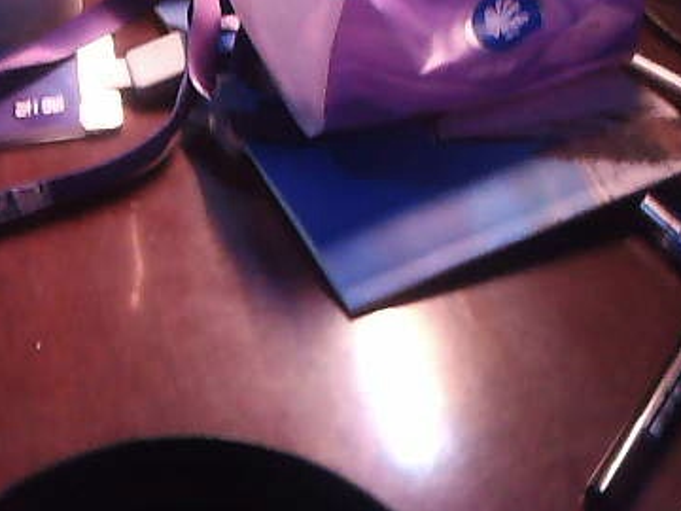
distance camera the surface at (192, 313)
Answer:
I'd say 27.9 cm.
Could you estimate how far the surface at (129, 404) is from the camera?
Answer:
Approximately 25.3 cm.
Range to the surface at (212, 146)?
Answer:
Looks like 33.9 cm.
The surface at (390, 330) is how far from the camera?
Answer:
The camera is 27.7 cm from the surface at (390, 330).
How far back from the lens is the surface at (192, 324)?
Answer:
That's 27.5 cm.
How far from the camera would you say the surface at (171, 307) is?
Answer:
Close to 28.0 cm.
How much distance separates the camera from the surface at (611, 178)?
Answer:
31.0 cm from the camera.
